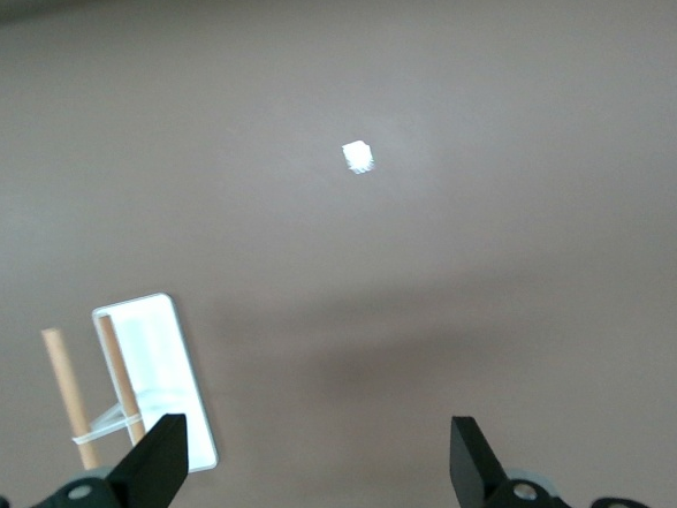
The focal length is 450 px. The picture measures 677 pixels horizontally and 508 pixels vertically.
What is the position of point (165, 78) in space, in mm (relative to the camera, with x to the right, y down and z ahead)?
(-209, -211, 541)

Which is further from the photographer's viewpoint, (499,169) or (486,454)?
(499,169)

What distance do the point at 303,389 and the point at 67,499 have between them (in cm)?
48.5

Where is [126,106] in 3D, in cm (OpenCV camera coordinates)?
(-26.0, -18.0, 54.9)

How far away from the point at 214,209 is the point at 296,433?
306 millimetres

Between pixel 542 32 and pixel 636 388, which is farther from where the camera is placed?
pixel 636 388

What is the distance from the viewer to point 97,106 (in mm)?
552

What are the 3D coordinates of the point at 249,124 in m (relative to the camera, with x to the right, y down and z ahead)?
(-0.107, -0.155, 0.538)

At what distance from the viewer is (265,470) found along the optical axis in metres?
0.59

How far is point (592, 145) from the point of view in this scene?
506mm

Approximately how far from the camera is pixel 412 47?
511mm

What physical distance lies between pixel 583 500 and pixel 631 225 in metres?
0.35

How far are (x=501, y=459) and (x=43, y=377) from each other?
613 mm

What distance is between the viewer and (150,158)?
0.55m

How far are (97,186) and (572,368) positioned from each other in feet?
2.08

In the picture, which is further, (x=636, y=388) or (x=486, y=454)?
(x=636, y=388)

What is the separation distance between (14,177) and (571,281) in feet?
2.31

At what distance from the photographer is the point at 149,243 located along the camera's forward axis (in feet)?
1.86

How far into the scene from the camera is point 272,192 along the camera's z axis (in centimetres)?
54.6

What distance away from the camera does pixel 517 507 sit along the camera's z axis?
0.10m

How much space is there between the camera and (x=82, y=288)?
58.2 centimetres

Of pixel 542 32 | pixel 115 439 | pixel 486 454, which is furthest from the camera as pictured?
pixel 115 439

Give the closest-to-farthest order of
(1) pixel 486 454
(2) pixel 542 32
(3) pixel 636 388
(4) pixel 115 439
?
1. (1) pixel 486 454
2. (2) pixel 542 32
3. (3) pixel 636 388
4. (4) pixel 115 439
